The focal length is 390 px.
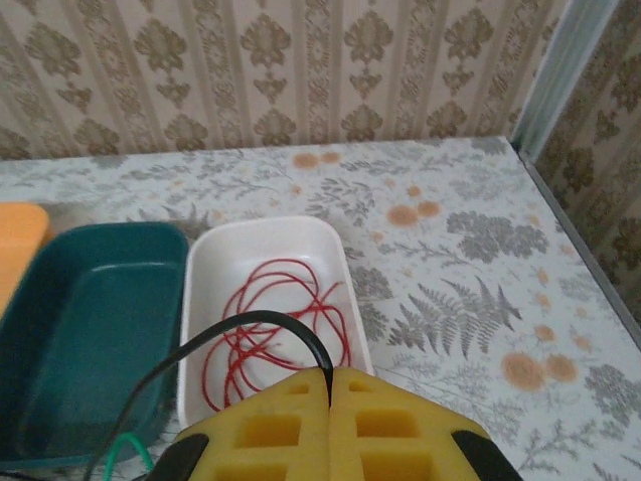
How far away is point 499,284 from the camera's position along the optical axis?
46.5 cm

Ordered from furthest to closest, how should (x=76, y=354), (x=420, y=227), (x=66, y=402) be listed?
1. (x=420, y=227)
2. (x=76, y=354)
3. (x=66, y=402)

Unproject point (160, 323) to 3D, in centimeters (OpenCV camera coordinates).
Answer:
(-17.6, 9.1, 43.1)

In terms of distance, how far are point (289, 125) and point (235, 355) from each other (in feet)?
1.250

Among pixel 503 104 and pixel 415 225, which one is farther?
pixel 503 104

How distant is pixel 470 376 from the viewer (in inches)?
15.49

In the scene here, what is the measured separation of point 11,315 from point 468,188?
56.7 cm

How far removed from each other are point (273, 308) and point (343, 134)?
340 mm

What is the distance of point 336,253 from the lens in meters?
0.426

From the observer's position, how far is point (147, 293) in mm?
456

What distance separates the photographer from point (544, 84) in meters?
0.588

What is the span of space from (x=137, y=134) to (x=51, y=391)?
0.397 metres

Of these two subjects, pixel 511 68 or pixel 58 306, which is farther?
pixel 511 68

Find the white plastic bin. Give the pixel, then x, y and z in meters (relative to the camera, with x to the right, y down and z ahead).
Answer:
(261,246), at (-0.071, 0.007, 0.470)

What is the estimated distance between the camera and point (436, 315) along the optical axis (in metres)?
0.439

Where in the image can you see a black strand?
[261, 316]

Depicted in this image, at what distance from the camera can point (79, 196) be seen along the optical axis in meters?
0.567

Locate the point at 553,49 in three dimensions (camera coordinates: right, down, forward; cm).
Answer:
(33.6, -27.4, 55.5)

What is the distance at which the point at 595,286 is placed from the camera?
46.1 centimetres
